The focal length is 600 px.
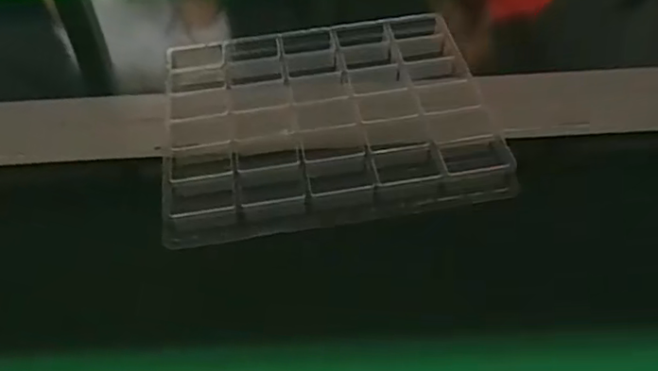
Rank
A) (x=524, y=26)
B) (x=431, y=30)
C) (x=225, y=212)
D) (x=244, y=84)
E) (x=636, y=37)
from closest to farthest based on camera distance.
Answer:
(x=225, y=212), (x=244, y=84), (x=431, y=30), (x=636, y=37), (x=524, y=26)

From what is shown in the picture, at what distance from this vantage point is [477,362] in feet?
2.52

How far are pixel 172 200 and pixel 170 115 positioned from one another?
105 mm

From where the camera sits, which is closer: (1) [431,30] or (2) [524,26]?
(1) [431,30]

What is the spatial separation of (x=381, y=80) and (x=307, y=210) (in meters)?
0.16

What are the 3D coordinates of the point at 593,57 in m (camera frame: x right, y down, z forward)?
(0.554, -0.270, 1.268)

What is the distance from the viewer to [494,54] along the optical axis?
163.8cm

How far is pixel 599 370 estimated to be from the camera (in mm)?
696

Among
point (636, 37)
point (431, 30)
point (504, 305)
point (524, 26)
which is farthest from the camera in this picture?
point (524, 26)

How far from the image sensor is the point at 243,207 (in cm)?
48.5

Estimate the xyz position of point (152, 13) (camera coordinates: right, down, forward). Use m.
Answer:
(-0.433, -0.422, 1.468)

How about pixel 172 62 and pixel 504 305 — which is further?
pixel 504 305

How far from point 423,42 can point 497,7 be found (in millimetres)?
1061

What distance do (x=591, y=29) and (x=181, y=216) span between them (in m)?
1.08

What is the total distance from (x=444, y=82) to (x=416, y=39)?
0.304 feet

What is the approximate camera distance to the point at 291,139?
0.52 metres

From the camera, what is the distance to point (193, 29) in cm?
145.4

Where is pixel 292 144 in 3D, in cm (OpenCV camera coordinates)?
(-3.2, -3.5, 52.2)

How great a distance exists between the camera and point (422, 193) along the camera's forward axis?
0.50 meters

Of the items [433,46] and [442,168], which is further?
[433,46]

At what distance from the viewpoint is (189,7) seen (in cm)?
143.1

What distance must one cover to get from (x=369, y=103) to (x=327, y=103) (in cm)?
3.8

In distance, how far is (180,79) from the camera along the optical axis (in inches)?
23.18
